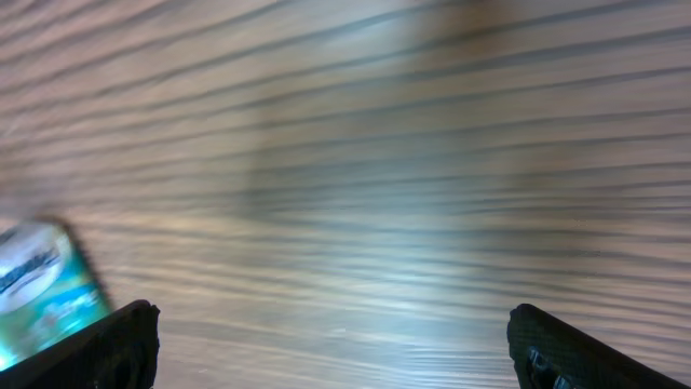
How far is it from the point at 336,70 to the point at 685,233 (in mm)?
121

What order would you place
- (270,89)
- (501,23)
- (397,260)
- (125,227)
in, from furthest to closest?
(125,227), (397,260), (270,89), (501,23)

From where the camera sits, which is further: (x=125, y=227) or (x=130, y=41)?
(x=125, y=227)

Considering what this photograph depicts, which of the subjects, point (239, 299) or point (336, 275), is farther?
point (239, 299)

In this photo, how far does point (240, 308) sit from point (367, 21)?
144mm

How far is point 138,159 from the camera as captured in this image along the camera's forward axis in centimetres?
14.2

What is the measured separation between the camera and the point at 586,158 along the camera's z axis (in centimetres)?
10.5

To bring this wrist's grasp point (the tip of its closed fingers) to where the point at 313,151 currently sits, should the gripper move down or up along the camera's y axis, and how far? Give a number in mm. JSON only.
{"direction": "up", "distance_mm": 49}

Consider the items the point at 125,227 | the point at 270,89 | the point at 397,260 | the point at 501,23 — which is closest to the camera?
the point at 501,23

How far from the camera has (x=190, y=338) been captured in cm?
20.0

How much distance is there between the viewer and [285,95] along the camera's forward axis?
11.5 centimetres

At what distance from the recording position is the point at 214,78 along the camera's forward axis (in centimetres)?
11.8

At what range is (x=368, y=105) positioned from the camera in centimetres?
11.1

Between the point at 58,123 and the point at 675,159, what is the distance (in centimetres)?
21.6

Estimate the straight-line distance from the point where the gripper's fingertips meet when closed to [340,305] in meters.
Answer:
0.07

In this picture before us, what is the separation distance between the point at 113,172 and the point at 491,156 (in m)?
0.15

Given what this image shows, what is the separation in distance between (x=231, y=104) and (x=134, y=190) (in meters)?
0.07

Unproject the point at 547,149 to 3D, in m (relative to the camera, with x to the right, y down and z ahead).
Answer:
(0.063, -0.013, 0.106)

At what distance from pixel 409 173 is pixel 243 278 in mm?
95

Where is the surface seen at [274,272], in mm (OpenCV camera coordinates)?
(-30, 36, 158)

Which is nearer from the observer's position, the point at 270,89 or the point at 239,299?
the point at 270,89

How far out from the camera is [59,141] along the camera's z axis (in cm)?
14.6

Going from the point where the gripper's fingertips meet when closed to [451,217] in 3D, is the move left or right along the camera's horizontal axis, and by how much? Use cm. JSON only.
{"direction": "right", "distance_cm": 3.9}

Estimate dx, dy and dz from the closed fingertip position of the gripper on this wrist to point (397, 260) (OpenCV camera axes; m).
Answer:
(0.022, -0.008, 0.045)

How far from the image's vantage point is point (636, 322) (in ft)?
0.43

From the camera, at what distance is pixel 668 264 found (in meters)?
0.12

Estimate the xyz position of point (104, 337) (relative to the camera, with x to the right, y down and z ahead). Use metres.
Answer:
(-0.051, 0.031, 0.074)
